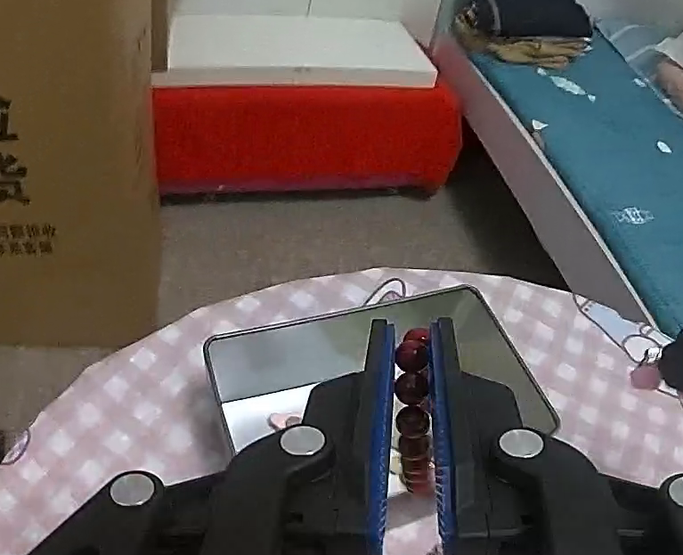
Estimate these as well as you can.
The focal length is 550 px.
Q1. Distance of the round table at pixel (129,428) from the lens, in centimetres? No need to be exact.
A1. 28 cm

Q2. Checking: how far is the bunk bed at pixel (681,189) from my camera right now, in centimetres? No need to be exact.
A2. 103 cm

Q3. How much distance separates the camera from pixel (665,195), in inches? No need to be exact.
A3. 40 in

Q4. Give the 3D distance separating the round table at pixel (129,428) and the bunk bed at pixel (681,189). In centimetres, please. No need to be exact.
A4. 117 cm

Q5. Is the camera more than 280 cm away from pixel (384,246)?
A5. nope

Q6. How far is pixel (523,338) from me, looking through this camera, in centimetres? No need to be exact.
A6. 36 cm

